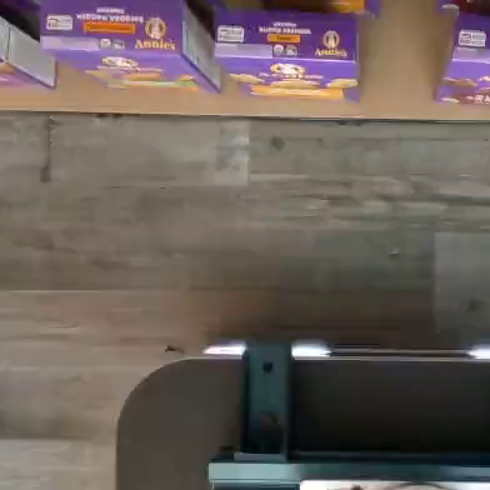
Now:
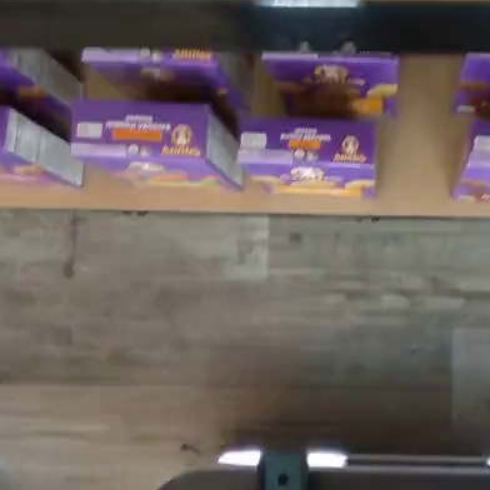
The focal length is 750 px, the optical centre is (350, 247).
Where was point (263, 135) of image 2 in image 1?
[240, 29]
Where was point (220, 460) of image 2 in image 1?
[206, 352]
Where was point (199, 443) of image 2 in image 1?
[184, 344]
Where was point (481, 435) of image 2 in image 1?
[461, 336]
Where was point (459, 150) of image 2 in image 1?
[443, 46]
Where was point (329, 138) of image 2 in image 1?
[309, 32]
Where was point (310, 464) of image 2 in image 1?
[295, 354]
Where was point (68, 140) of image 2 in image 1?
[37, 38]
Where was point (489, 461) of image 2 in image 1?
[469, 352]
